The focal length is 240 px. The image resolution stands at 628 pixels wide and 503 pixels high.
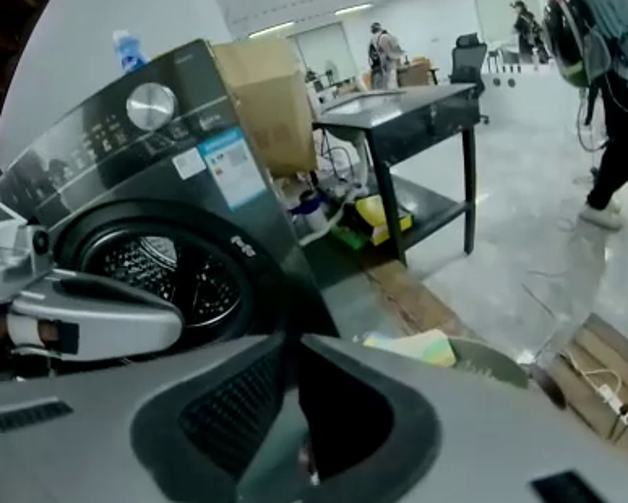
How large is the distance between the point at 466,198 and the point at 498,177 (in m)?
0.956

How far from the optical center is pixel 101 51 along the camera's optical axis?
0.806 metres

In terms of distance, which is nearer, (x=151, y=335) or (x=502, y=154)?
(x=151, y=335)

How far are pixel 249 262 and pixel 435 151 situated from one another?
2417 millimetres

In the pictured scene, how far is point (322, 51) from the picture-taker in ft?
13.541

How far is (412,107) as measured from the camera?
647mm

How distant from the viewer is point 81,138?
0.231 meters

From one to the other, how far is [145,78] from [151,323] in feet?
1.001

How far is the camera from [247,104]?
76.8 centimetres

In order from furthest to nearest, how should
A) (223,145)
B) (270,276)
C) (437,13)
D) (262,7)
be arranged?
1. (437,13)
2. (262,7)
3. (270,276)
4. (223,145)

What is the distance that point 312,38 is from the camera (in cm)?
393.7

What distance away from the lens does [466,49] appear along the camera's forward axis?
1.976 meters

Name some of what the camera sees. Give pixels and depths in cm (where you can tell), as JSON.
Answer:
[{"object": "backpack", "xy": [568, 34]}, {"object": "black table", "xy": [412, 122], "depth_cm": 65.2}, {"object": "basket", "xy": [486, 361], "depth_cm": 36.0}]

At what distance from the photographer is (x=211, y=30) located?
4.023 ft

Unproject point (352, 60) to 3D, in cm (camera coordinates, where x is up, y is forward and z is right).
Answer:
(411.7, 436.1, 93.0)

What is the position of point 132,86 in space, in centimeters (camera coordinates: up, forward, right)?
(20.7, 22.3, -23.6)

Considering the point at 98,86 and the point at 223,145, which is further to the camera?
the point at 98,86

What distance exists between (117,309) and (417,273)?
4.258 ft
